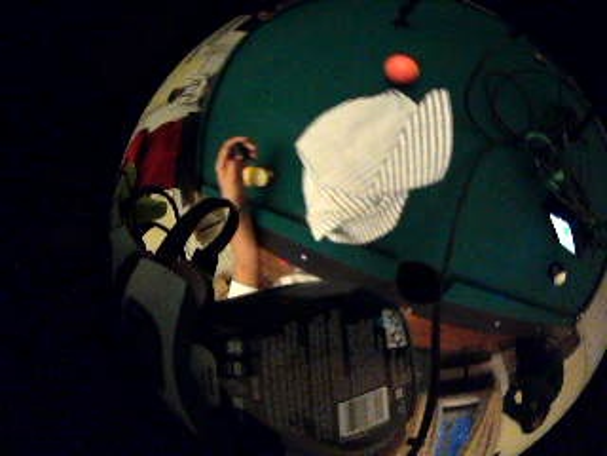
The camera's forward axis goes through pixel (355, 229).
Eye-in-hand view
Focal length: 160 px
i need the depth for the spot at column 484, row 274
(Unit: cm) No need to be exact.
26 cm.
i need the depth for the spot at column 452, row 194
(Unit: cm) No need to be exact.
24 cm.
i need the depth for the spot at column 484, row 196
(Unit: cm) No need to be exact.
22 cm.
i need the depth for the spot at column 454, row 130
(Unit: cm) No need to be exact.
20 cm.
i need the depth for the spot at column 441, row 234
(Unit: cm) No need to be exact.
28 cm.
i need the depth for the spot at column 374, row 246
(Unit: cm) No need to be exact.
34 cm.
